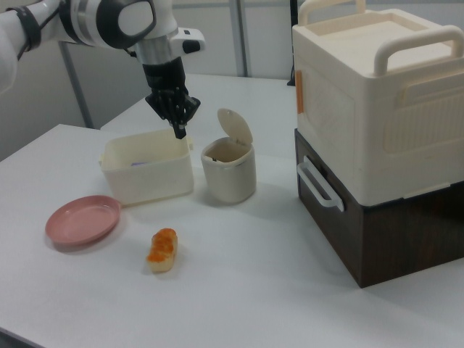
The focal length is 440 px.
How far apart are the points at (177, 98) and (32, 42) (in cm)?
27.4
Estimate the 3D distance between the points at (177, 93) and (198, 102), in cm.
4.3
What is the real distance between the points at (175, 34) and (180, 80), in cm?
8.8
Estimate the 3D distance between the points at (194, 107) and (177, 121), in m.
0.059
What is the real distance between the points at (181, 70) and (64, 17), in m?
0.223
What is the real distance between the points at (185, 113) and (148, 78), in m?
0.098
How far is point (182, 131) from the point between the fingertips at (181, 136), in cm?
2.4
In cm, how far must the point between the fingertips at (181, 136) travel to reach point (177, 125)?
3.7
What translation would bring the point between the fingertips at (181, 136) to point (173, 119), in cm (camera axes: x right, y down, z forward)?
-1.3, -3.2, -2.9
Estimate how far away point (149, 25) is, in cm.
71.9
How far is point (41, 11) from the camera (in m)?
0.701
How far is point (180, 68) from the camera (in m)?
0.832
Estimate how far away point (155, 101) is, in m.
0.911
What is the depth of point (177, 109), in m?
0.881
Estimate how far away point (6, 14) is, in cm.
65.6
